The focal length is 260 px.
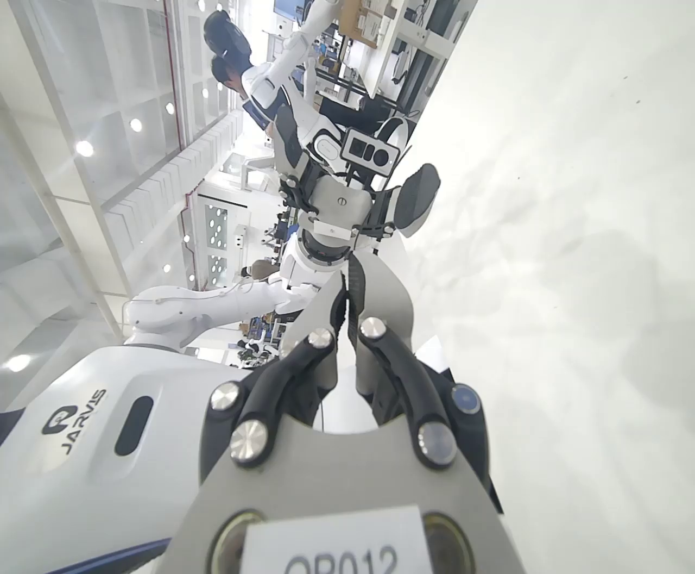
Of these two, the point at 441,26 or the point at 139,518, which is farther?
the point at 441,26

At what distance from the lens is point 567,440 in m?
0.179

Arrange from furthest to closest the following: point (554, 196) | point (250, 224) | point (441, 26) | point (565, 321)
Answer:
point (250, 224) > point (441, 26) > point (554, 196) > point (565, 321)

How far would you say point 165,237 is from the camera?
187.71 inches

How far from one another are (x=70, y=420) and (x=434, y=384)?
0.451m

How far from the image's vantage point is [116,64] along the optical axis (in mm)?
3377

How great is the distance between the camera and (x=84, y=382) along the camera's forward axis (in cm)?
33.0

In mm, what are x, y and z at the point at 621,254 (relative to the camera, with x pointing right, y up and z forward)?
(191, 15, 172)

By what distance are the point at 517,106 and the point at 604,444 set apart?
0.328 meters

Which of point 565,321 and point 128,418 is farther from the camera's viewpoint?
point 128,418

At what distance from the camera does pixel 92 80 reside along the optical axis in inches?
123.72

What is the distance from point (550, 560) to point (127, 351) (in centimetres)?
55.5

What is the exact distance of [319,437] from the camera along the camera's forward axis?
0.199ft

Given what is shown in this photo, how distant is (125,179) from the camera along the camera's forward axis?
12.974ft

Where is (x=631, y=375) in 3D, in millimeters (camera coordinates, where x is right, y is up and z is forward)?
(178, -64, 155)

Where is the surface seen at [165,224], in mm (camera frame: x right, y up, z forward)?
(-3464, 961, 4499)

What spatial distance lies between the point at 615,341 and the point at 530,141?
8.11 inches

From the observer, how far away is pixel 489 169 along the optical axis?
303 millimetres

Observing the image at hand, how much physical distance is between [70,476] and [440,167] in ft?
2.053

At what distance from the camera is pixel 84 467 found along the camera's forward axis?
26.9cm

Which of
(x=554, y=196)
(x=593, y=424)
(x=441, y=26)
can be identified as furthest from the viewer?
(x=441, y=26)

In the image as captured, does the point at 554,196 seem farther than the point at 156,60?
No

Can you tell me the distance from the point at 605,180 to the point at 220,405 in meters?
0.285
